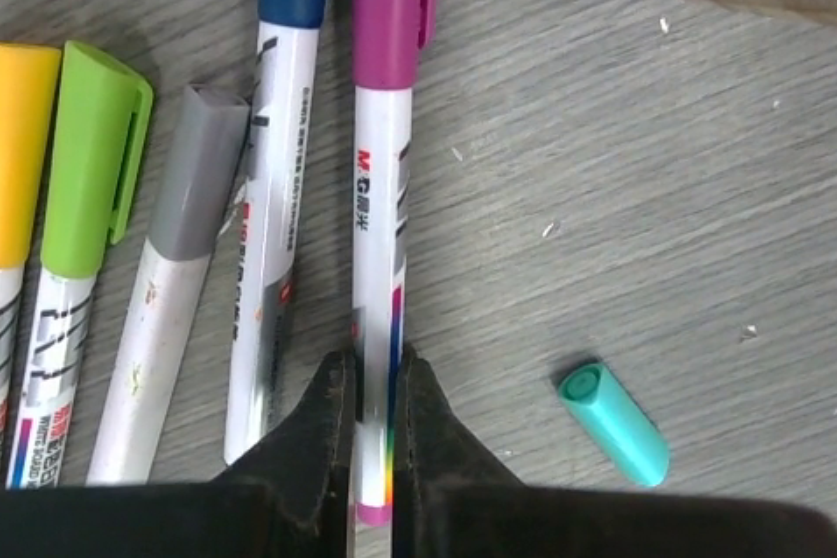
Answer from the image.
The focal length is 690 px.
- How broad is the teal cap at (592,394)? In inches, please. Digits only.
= 0.5
